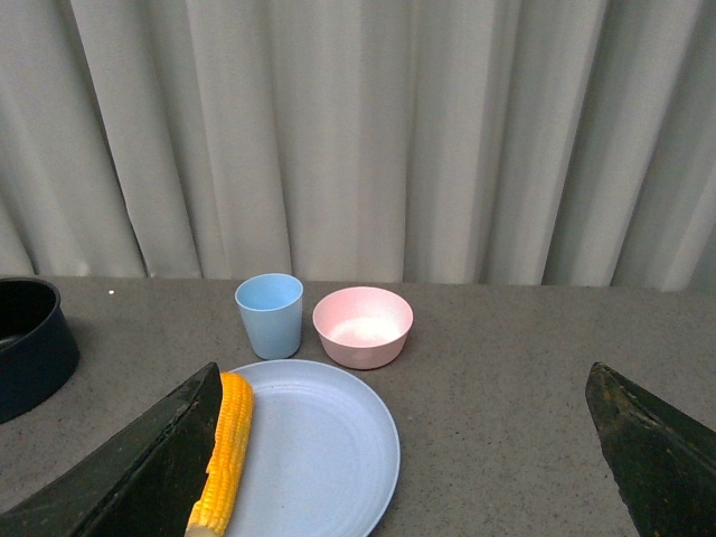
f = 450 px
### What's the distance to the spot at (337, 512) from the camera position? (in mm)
approximately 367 millimeters

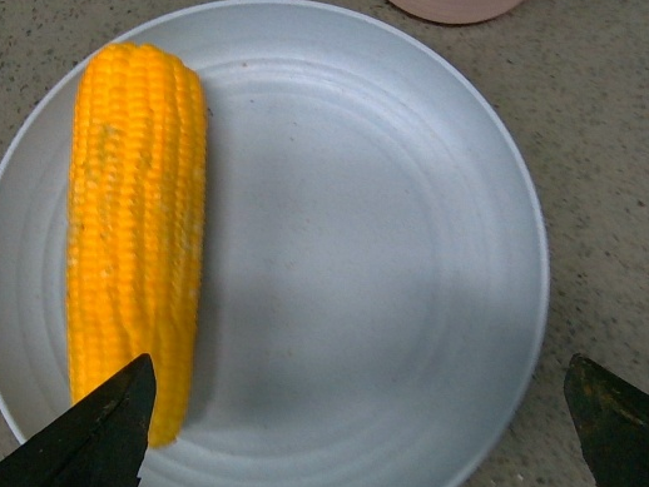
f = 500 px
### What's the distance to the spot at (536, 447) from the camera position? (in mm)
approximately 205 millimeters

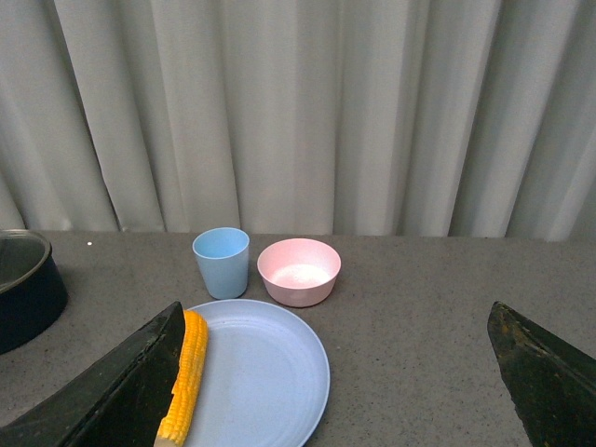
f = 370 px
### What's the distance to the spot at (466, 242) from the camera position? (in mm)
approximately 661 millimeters

